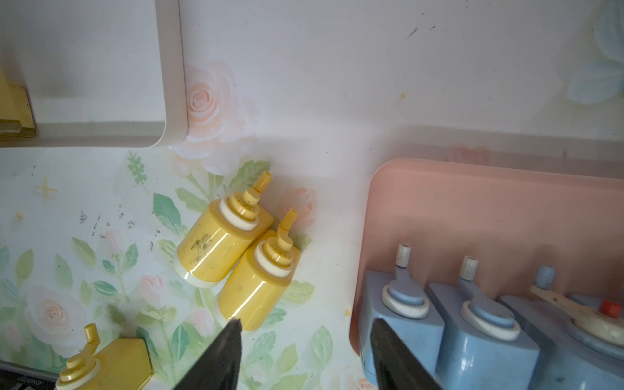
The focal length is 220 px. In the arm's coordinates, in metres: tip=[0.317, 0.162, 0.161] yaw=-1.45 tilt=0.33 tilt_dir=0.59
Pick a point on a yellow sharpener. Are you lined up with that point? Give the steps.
Yellow sharpener: at (118, 369)
Going straight down, the gripper lands at: (328, 228)
Offset right in the picture ≈ -0.249 m
Offset up in the picture ≈ -0.166 m
Picture right, in the arm's axes = (cos(yaw), sin(yaw)) = (cos(-1.45), sin(-1.45)) = (0.121, -0.993)
Picture up, in the arm's axes = (-sin(yaw), cos(yaw)) = (0.993, 0.121)
Move = offset right × picture right + offset up × picture up = -0.249 × (0.121, -0.993) + (-0.166) × (0.993, 0.121) = (-0.195, 0.227) m
Goal = tip + move = (0.317, 0.162) + (-0.195, 0.227) = (0.122, 0.389) m
Distance to move = √((-0.195)² + 0.227²) = 0.299 m
Lined up (within 0.02 m)? 0.299 ≥ 0.02, so no
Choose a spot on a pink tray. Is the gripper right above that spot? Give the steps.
Pink tray: at (523, 220)
Going straight down, the gripper lands at: (328, 228)
Offset right in the picture ≈ 0.187 m
Offset up in the picture ≈ 0.017 m
Picture right, in the arm's axes = (cos(yaw), sin(yaw)) = (cos(-1.45), sin(-1.45)) = (0.121, -0.993)
Picture up, in the arm's axes = (-sin(yaw), cos(yaw)) = (0.993, 0.121)
Move = offset right × picture right + offset up × picture up = 0.187 × (0.121, -0.993) + 0.017 × (0.993, 0.121) = (0.040, -0.184) m
Goal = tip + move = (0.317, 0.162) + (0.040, -0.184) = (0.357, -0.022) m
Distance to move = √(0.040² + (-0.184)²) = 0.188 m
Lined up (within 0.02 m)? 0.188 ≥ 0.02, so no
